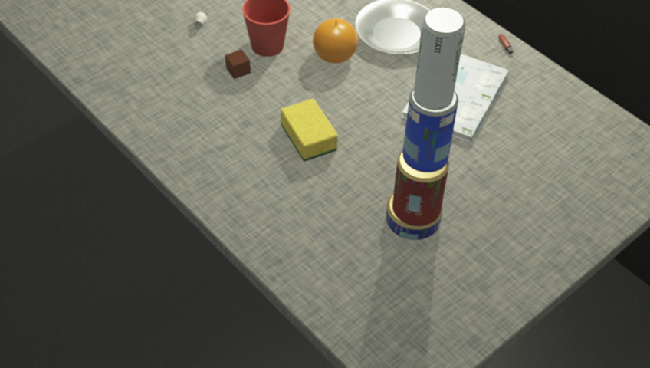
<question>Compared with the can at x=418, y=194, is the cup at x=267, y=34 closer to the camera?</question>
<answer>no</answer>
<question>How far is the spot at x=392, y=40 beyond the spot at x=413, y=165 as seen from the camera?</question>
<answer>By about 40 centimeters.</answer>
<question>Which of the two, the spot at x=461, y=76 or the spot at x=441, y=129, is further from the camera?</question>
<answer>The more distant is the spot at x=461, y=76.</answer>
<question>Can you measure the can at x=418, y=194 to the cube at x=238, y=64?</question>
<answer>Close to 46 centimeters.</answer>
<question>The spot at x=646, y=303 further away than the cube at x=238, y=64?</question>
<answer>yes</answer>
